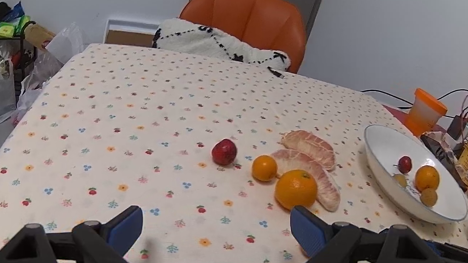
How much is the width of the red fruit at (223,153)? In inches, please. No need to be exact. 1 in
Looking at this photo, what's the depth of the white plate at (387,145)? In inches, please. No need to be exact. 15 in
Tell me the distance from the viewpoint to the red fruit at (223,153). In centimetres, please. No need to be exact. 26 cm
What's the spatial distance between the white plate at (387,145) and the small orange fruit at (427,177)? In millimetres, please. 94 mm
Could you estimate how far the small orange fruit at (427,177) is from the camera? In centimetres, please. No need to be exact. 29 cm
